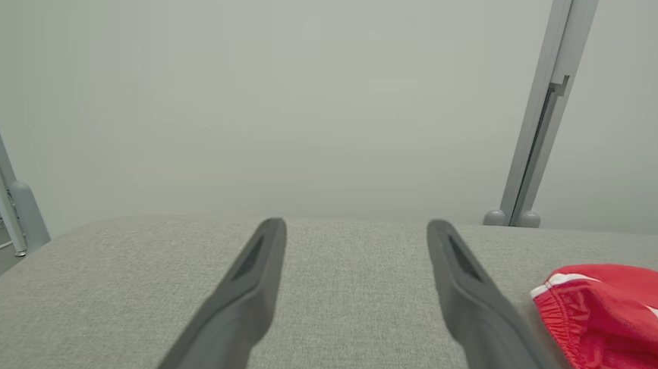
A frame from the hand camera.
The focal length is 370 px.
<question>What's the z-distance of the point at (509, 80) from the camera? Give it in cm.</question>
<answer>61.1</answer>
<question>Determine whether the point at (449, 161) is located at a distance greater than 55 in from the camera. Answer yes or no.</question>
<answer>no</answer>
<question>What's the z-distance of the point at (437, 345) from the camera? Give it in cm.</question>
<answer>25.2</answer>
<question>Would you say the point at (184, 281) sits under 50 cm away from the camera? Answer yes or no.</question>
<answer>yes</answer>
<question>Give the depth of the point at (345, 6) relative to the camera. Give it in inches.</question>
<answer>23.6</answer>
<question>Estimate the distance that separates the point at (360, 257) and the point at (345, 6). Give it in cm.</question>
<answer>42.4</answer>
